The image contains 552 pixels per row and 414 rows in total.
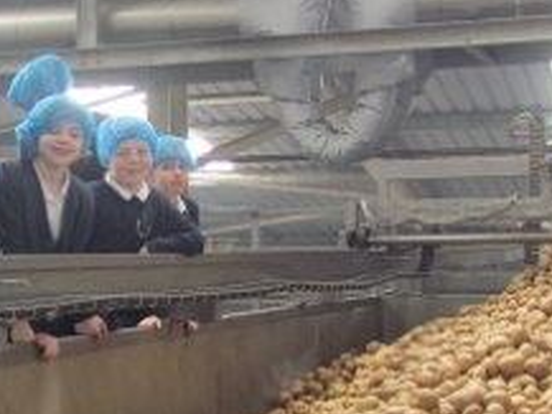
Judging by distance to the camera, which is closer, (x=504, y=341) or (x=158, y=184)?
(x=504, y=341)

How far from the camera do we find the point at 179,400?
11.1ft

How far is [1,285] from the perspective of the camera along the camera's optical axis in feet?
8.21

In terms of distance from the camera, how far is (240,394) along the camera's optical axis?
12.6 ft

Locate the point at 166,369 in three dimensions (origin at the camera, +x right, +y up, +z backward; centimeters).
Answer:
(-33, -48, -330)

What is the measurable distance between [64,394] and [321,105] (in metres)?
4.61

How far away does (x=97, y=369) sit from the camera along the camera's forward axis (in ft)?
9.55

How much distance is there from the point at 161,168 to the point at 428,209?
154cm

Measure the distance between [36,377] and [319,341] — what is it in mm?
2109

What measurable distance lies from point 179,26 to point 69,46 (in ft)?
2.31

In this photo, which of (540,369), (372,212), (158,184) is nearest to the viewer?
(540,369)

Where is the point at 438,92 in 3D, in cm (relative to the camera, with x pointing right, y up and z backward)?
(152, 107, -1097)

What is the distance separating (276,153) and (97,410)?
10271mm

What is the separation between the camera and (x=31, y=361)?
2.59m

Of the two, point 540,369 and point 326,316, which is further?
point 326,316

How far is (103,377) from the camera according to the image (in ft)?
9.64

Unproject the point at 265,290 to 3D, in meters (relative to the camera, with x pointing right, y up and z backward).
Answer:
(-0.04, -0.30, -4.01)

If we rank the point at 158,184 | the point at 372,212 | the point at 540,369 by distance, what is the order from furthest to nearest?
the point at 372,212 → the point at 158,184 → the point at 540,369

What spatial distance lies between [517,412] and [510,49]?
4104 mm

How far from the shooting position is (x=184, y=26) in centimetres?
685

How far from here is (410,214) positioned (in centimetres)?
544

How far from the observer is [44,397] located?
2666 millimetres
